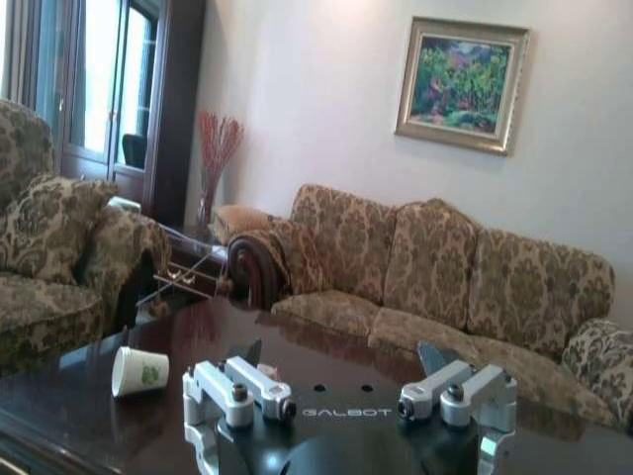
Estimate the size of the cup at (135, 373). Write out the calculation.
Physical span: about 11.1 cm
Edge pixels: (112, 371), (168, 376)
Apparent span = sqrt((168 - 112)^2 + (376 - 371)^2) = 56 px
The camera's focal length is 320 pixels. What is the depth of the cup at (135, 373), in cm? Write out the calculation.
Depth = focal length * physical span / apparent span = 320 * 11.1 / 56 = 63.4 cm
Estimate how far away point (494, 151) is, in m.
2.237
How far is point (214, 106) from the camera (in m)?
2.829
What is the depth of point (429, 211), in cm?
216.6
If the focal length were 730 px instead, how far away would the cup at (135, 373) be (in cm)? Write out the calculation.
Depth = focal length * physical span / apparent span = 730 * 11.1 / 56 = 144.7 cm
